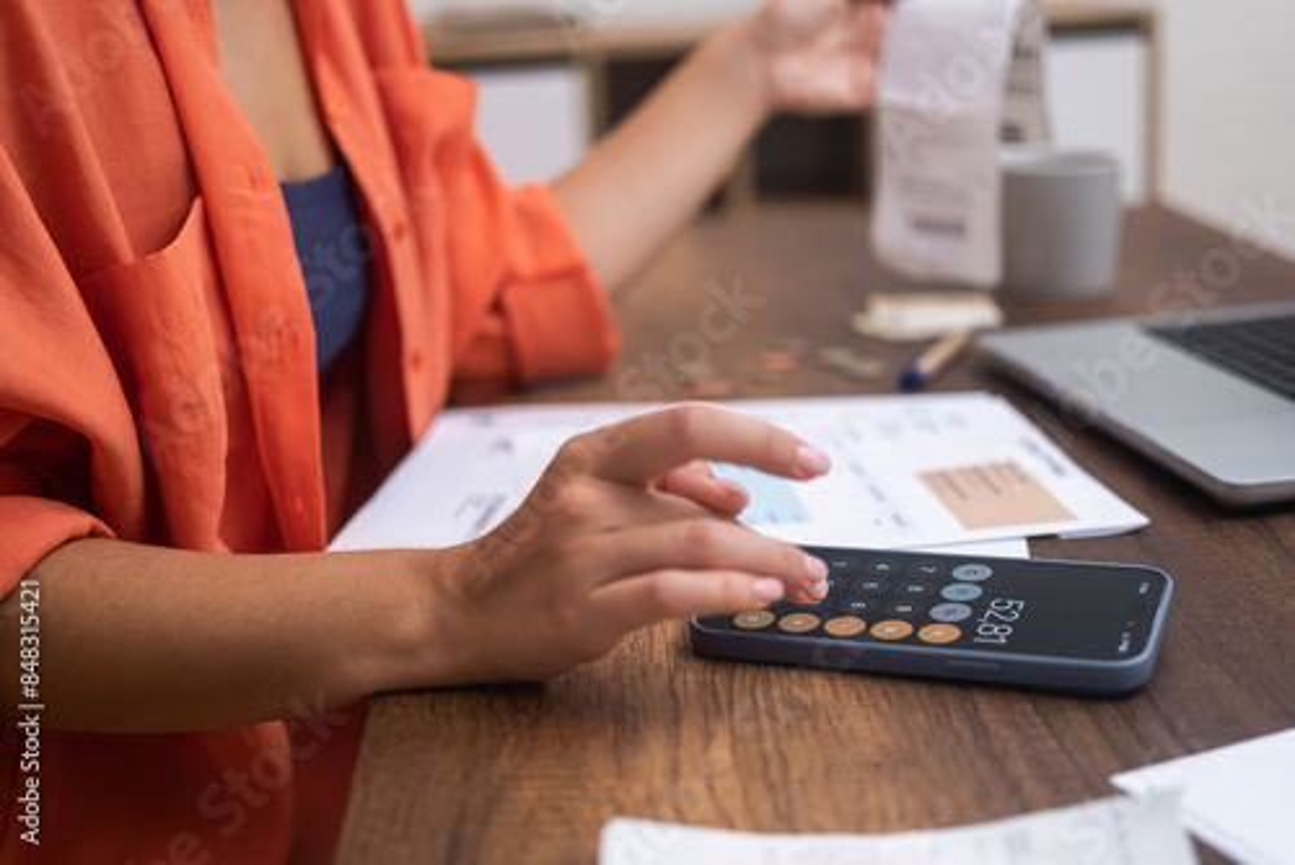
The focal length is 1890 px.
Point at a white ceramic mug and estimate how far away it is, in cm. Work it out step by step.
Position in the image: (1060, 221)
Opposite edges: (1052, 146), (1065, 296)
Span in the image = sqrt((1065 - 1052)^2 + (296 - 146)^2) = 151 px
True span ≈ 7.9 cm
Distance from the camera = focal length * true span / span in the image = 1890 * 7.9 / 151 = 98.9 cm
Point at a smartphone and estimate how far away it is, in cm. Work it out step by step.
Position in the image: (962, 620)
Opposite edges: (692, 620), (1164, 620)
Span in the image = 1164 - 692 = 472 px
True span ≈ 15.0 cm
Distance from the camera = focal length * true span / span in the image = 1890 * 15.0 / 472 = 60.1 cm
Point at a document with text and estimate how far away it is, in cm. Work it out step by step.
Position in the image: (837, 508)
Opposite edges: (348, 524), (1133, 508)
Span in the image = sqrt((1133 - 348)^2 + (524 - 508)^2) = 785 px
True span ≈ 31.1 cm
Distance from the camera = focal length * true span / span in the image = 1890 * 31.1 / 785 = 74.9 cm
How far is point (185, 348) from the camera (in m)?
0.691
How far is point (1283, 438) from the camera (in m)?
0.721
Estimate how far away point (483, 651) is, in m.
0.594
